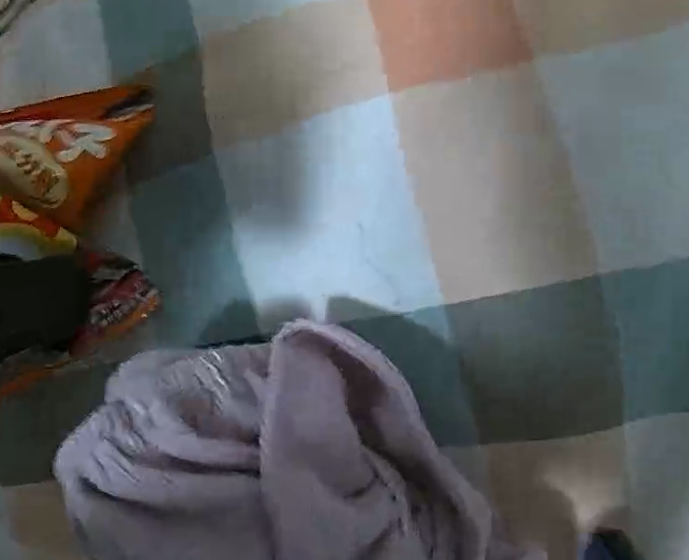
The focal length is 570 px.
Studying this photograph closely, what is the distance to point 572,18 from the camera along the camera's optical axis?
0.100 meters

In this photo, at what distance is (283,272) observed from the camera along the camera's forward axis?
0.118m

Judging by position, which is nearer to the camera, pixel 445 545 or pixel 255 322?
pixel 445 545

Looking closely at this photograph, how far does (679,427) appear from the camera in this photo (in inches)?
3.65

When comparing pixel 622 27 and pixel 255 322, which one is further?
pixel 255 322

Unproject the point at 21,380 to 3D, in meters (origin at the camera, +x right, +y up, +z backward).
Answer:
(-0.068, -0.018, -0.104)

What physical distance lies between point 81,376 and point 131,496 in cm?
4.8

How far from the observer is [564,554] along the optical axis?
100 mm

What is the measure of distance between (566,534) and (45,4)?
0.637ft

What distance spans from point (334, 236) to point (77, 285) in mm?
55

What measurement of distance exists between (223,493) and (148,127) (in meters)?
0.086

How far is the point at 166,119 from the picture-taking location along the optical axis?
127 millimetres

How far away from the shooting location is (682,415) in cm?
9.3

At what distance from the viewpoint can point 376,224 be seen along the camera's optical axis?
0.112m

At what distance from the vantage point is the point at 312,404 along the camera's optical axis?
0.099 metres

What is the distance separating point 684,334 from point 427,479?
0.184ft

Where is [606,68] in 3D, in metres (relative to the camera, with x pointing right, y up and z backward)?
(0.049, 0.043, -0.097)

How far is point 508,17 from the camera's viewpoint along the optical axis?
104 mm

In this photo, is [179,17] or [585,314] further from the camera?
[179,17]

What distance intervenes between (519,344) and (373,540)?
0.045 m

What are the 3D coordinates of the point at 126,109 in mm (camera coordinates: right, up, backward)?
(-51, 41, -123)
